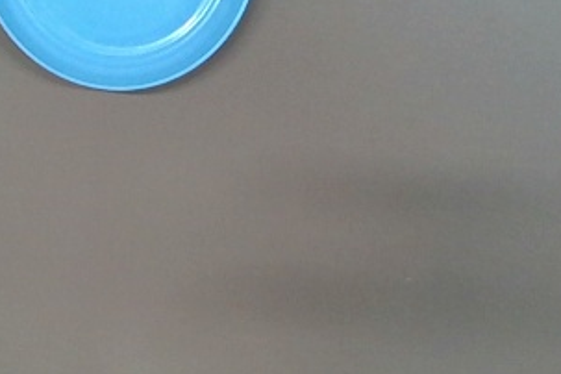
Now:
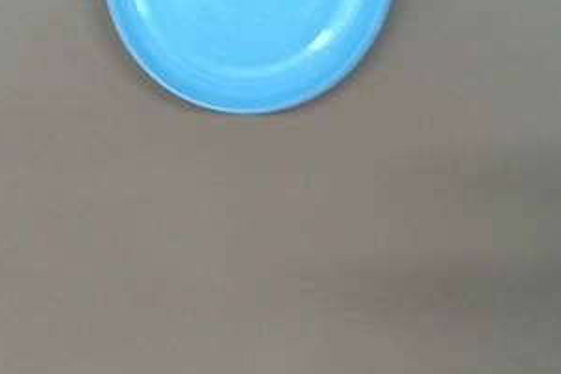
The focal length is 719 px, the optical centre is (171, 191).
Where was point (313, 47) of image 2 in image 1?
[179, 32]
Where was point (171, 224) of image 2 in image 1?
[28, 196]
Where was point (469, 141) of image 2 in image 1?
[317, 135]
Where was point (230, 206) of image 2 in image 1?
[88, 181]
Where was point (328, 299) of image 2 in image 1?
[177, 277]
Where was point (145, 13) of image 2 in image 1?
out of view
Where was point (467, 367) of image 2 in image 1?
[301, 348]
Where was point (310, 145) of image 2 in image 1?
[169, 127]
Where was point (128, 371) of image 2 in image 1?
out of view
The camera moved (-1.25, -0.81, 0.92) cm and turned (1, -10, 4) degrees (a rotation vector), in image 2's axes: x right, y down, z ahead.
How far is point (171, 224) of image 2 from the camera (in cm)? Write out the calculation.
Match in image 1: (28, 196)
Lens distortion: small
Corrected for the turn = (28, 196) rotated by (-1, 10, -4) degrees = (156, 214)
Shift in x = 156 − 171 = -15 px
Pixels from centre = 156 − 171 = -15 px
Depth = (focal length × move right − pixels from centre × move ahead) / shift = (719 × (-1.25) − (-15) × 0.92) / (-15) = (-898.75 − (-13.8)) / (-15) = -884.95 / (-15) = 59.0 cm
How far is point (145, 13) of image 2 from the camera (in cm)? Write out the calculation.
Match in image 1: out of view, so can't triangulate
Estimated depth ≈ 52.6 cm
